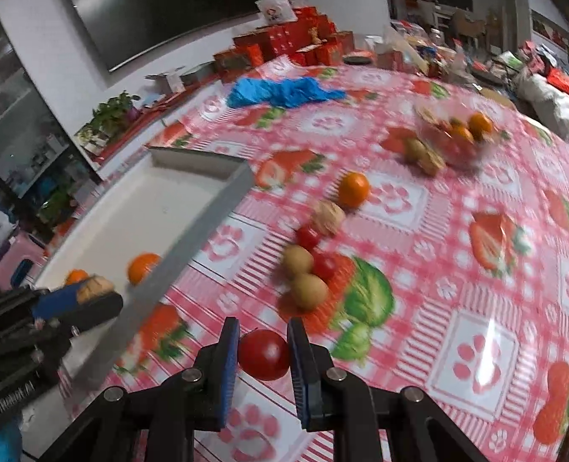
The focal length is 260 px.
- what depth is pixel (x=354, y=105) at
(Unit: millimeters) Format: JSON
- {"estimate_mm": 400}
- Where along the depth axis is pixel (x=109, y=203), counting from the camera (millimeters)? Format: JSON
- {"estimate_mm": 329}
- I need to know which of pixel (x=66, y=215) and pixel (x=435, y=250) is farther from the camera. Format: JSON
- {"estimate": "pixel (x=66, y=215)"}
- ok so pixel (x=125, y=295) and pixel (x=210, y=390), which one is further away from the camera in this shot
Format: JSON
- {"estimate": "pixel (x=125, y=295)"}
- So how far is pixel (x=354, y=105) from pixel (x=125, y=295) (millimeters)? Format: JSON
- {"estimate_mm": 440}
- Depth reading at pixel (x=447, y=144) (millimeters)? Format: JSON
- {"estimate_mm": 248}
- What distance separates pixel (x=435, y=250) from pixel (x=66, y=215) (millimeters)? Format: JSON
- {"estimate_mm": 1710}
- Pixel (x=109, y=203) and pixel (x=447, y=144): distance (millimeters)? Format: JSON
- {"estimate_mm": 465}
